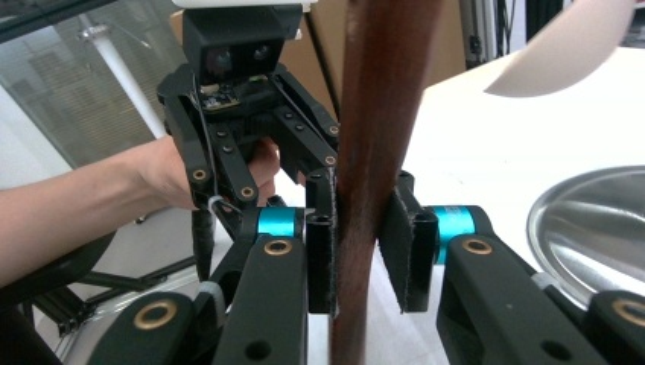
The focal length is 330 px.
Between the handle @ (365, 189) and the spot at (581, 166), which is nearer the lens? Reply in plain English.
The handle @ (365, 189) is nearer.
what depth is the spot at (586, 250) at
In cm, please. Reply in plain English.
It's about 20.1 centimetres away.
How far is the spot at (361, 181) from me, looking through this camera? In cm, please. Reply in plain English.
I'd estimate 8.5 centimetres.
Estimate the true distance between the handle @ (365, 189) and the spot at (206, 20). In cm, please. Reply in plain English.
Just about 10.7 centimetres.
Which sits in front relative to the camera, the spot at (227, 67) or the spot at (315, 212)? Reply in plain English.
Going with the spot at (315, 212).
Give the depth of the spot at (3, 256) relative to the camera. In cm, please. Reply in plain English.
I'd estimate 26.1 centimetres.
